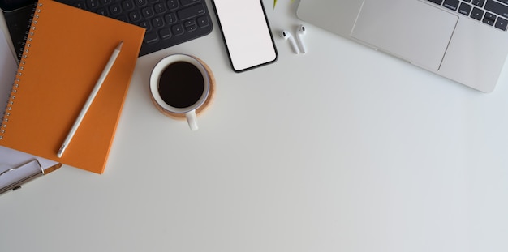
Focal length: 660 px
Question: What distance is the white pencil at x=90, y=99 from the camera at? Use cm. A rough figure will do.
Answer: Somewhere near 97 centimeters.

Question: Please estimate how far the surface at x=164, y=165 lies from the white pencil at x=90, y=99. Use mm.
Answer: Around 147 millimeters.

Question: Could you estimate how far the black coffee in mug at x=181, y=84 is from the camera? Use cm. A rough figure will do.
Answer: That's 94 centimeters.

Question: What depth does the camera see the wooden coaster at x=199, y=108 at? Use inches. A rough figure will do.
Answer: Approximately 38 inches.

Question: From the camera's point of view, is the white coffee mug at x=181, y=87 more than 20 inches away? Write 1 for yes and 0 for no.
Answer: 1

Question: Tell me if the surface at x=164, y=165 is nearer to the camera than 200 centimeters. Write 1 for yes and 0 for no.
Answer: 1

